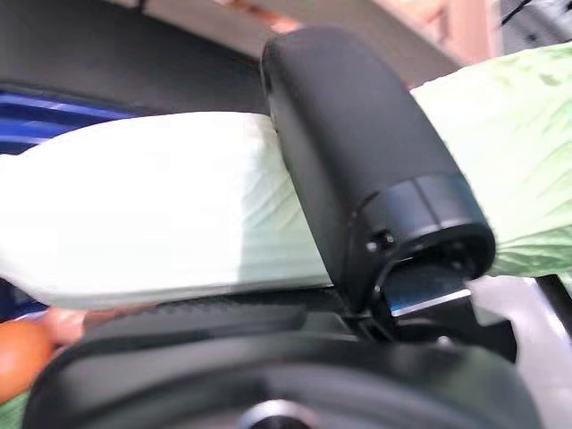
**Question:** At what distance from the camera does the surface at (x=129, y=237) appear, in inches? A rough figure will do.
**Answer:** 3 inches

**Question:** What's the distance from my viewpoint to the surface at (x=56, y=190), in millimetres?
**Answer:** 86 millimetres

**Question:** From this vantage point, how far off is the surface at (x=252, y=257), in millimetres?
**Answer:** 93 millimetres

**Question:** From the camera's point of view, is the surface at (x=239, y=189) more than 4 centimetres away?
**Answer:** Yep

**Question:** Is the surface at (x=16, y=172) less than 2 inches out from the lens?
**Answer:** Nope

